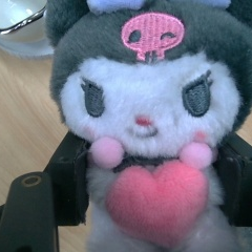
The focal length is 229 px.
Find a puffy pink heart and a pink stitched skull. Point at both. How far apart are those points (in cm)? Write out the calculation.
Puffy pink heart: at (156, 202), depth ≈ 7.2 cm
Pink stitched skull: at (152, 33), depth ≈ 6.9 cm
Gap in the image plane ≈ 5.2 cm
Depth gap = 7.2 - 6.9 = 0.3 cm
Total distance = sqrt(gap in the image plane^2 + depth gap^2) = sqrt(5.2^2 + 0.3^2) = 5.2 cm
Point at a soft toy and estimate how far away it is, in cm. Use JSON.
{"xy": [152, 114], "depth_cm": 7.4}
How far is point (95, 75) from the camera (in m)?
0.073
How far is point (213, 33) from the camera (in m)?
0.068
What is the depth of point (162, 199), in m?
0.072
